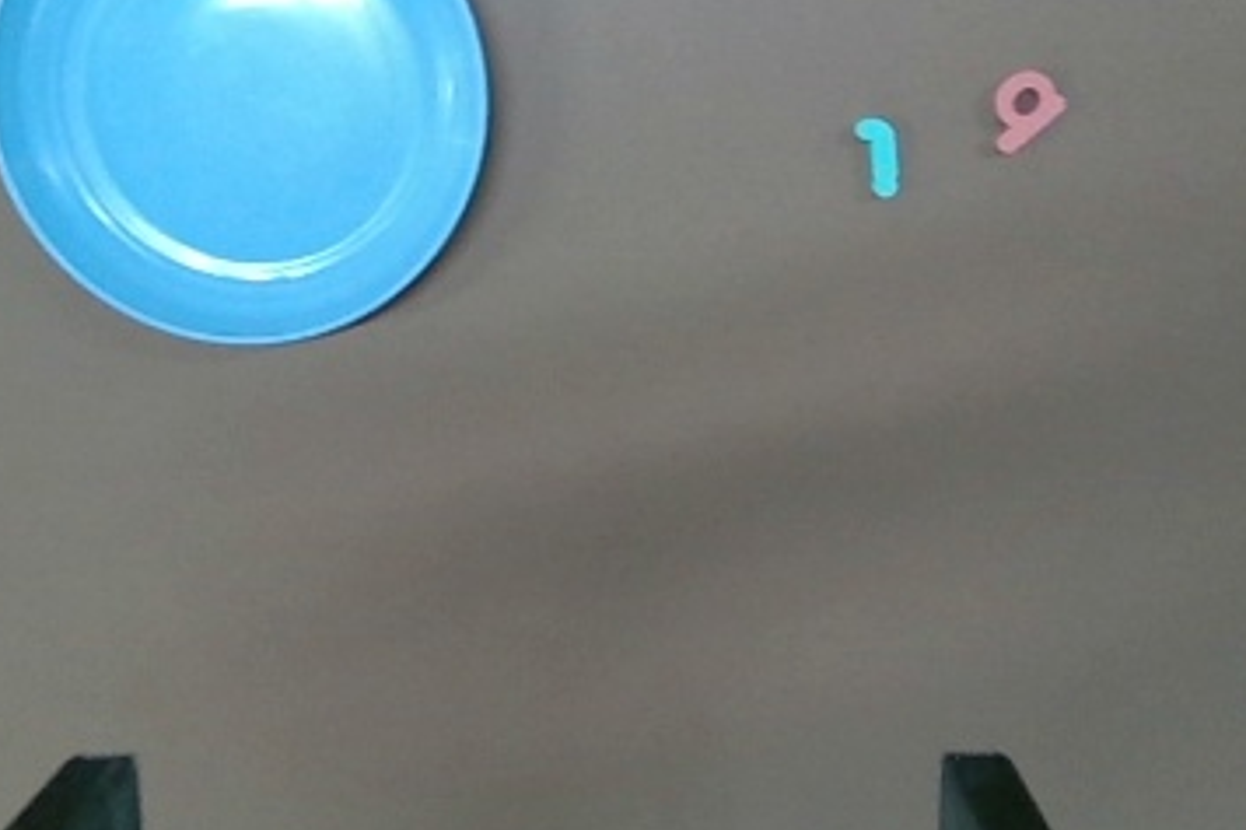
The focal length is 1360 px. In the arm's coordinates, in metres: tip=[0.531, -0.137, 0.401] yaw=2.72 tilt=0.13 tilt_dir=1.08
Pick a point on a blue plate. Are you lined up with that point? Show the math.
Blue plate: at (236, 64)
Where the gripper would land: (613, 212)
Error right in the picture ≈ -0.150 m
Error up in the picture ≈ 0.064 m
Picture right, in the arm's axes = (cos(yaw), sin(yaw)) = (cos(2.72), sin(2.72)) = (-0.912, 0.409)
Picture up, in the arm's axes = (-sin(yaw), cos(yaw)) = (-0.409, -0.912)
Move = error right × picture right + error up × picture up = -0.150 × (-0.912, 0.409) + 0.064 × (-0.409, -0.912) = (0.111, -0.120) m
Target = tip + move = (0.531, -0.137) + (0.111, -0.120) = (0.642, -0.257) m
Length of the move = √(0.111² + (-0.120)²) = 0.163 m
Lined up (within 0.02 m)? 0.163 ≥ 0.02, so no
